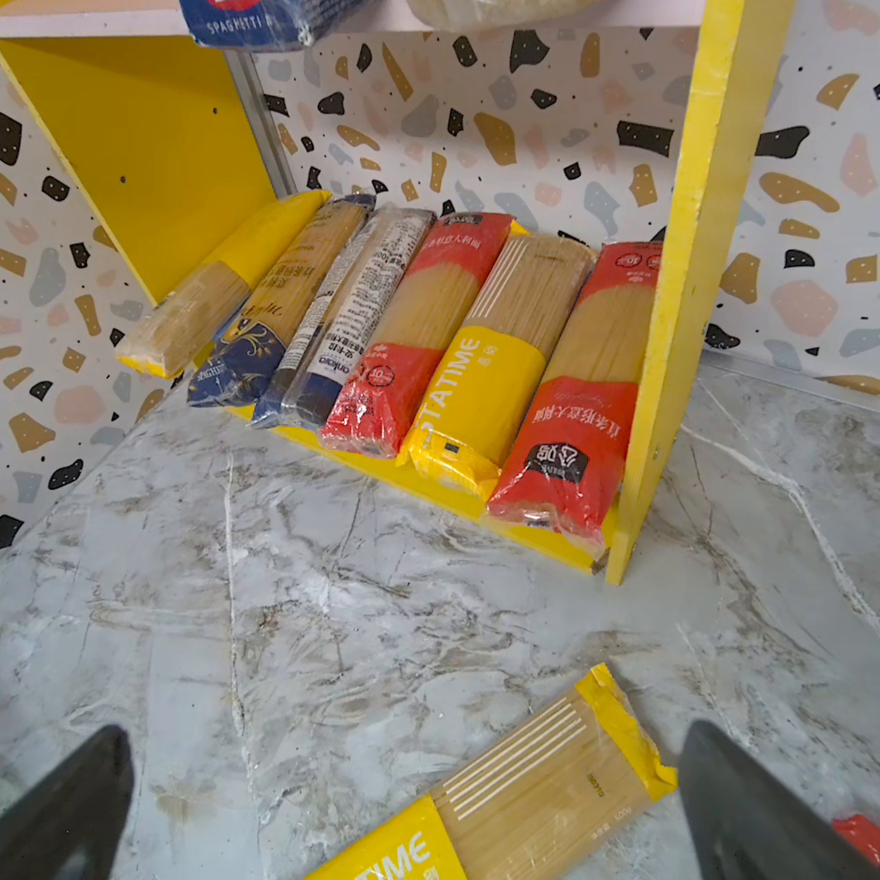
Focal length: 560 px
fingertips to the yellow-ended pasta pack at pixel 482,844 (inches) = right by 2.1, down by 12.2, forward by 6.1
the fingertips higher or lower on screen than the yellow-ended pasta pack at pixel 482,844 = higher
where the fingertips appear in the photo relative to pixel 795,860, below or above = above
